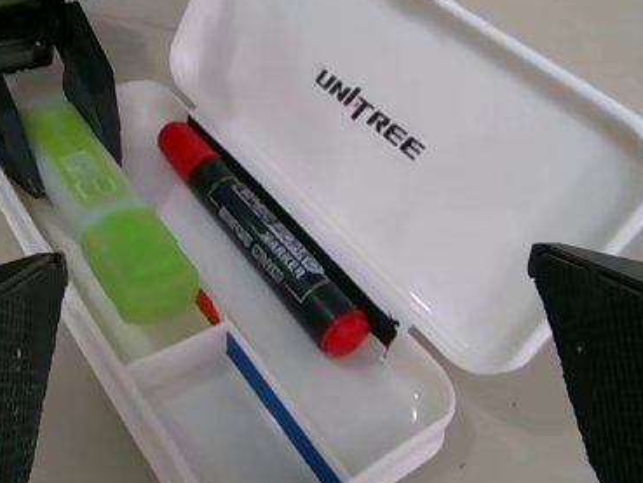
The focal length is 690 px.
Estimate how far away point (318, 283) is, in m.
0.217
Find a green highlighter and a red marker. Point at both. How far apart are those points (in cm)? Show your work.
Green highlighter: at (138, 262), depth ~ 21.8 cm
Red marker: at (277, 253), depth ~ 23.0 cm
Difference across the image ~ 4.4 cm
Depth difference = 23.0 - 21.8 = 1.2 cm
Straight-line distance = sqrt(difference across the image**2 + depth difference**2) = sqrt(4.4**2 + 1.2**2) = 4.6 cm
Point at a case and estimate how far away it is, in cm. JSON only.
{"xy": [427, 145], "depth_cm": 20.6}
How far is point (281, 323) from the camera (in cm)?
23.1
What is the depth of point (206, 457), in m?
0.192
